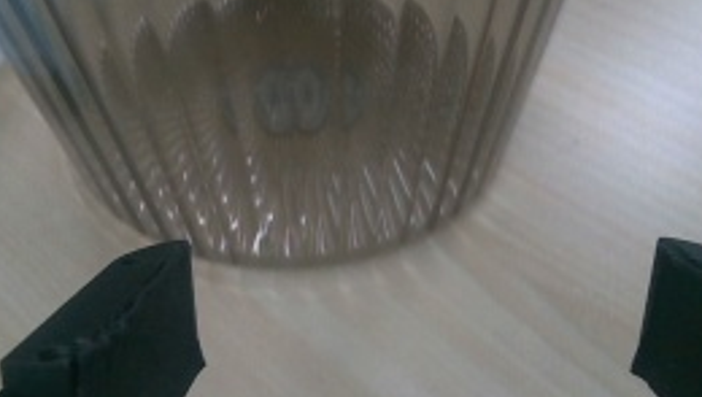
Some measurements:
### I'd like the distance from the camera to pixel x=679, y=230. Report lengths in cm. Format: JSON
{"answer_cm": 20.1}

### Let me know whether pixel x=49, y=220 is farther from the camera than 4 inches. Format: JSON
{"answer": true}

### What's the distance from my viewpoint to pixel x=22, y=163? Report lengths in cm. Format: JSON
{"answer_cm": 21.6}

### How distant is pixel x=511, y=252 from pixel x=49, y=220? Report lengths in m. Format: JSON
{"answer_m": 0.157}

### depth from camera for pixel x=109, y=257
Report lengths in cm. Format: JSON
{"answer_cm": 19.2}

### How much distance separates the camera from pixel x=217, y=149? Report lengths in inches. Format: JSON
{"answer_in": 6.4}

